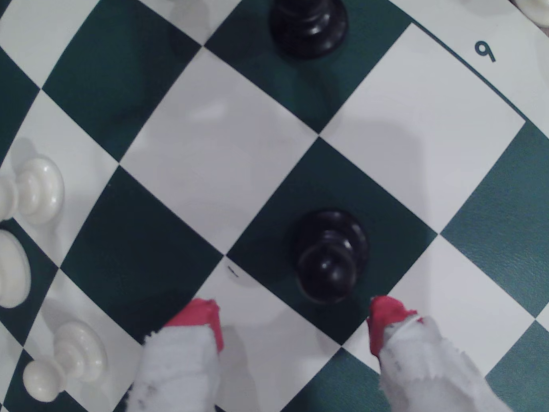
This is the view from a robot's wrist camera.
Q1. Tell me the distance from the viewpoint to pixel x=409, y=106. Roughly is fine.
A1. The range from the camera to pixel x=409, y=106 is 11 cm.

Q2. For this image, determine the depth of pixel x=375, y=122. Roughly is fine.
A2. From the look of it, pixel x=375, y=122 is 11 cm from the camera.

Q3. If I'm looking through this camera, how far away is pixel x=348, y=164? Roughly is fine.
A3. Pixel x=348, y=164 appears at a camera distance of 12 cm.

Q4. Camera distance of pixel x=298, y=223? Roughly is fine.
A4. Pixel x=298, y=223 is at a depth of 12 cm.

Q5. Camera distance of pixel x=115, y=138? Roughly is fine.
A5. Seen from the camera, pixel x=115, y=138 lies at a depth of 12 cm.

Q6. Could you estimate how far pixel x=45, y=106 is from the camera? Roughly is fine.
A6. Along the camera's viewing axis, pixel x=45, y=106 is 13 cm out.

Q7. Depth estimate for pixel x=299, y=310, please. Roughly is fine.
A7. The distance between the lens and pixel x=299, y=310 is 12 cm.

